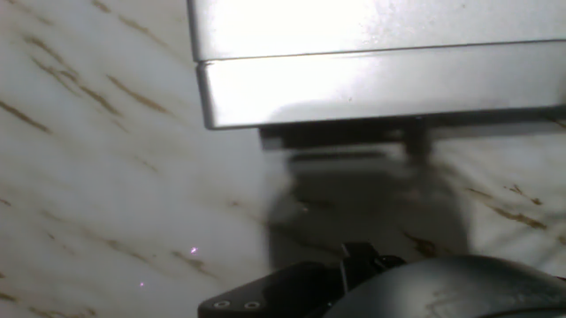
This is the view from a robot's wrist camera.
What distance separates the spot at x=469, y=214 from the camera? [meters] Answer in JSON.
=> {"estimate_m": 0.436}
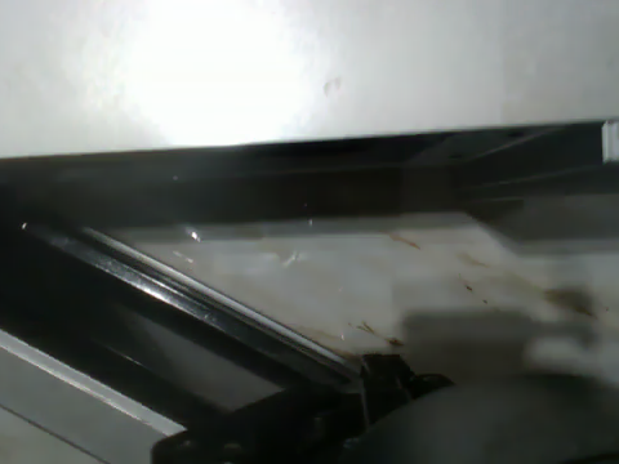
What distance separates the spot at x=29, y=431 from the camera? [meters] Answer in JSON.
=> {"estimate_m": 0.499}
